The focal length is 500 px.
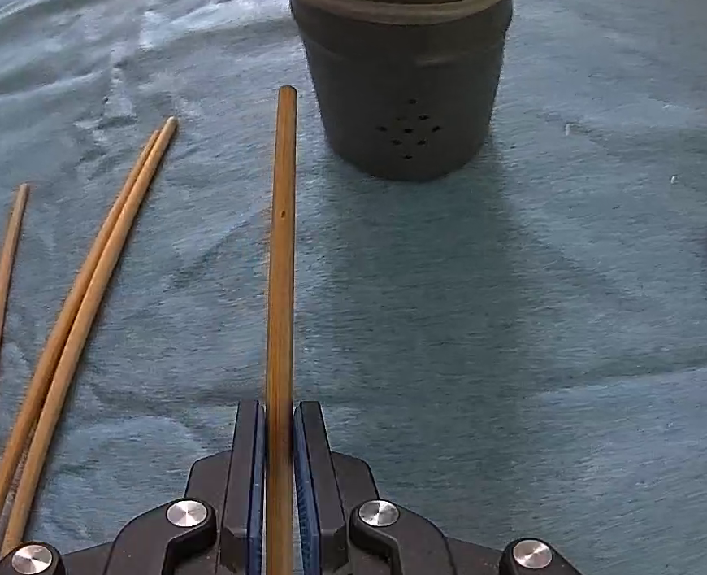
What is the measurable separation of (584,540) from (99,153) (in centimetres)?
27.3

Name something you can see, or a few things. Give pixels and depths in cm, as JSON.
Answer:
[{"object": "holder", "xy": [402, 49], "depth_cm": 13.2}, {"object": "cloth", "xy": [524, 293], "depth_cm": 18.1}]

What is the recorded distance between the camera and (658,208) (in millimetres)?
188

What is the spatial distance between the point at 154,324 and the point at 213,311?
25 mm

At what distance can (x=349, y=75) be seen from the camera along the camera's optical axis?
152mm

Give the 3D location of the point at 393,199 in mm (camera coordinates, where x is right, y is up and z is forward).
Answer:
(17, 35, 199)

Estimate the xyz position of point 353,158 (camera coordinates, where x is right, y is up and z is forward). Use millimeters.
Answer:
(1, 52, 199)

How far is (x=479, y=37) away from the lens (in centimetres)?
13.2

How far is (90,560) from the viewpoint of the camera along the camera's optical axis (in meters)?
0.063

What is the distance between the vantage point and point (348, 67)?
14.8 cm

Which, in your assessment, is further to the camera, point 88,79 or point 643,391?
point 88,79

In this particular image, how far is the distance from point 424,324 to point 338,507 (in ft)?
0.348

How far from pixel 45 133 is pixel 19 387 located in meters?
0.145

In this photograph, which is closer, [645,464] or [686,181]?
[645,464]

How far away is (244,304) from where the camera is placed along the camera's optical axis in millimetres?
188

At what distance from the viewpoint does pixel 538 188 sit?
195mm

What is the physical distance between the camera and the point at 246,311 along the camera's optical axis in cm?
18.7

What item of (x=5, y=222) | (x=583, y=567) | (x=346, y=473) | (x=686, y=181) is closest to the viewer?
(x=346, y=473)
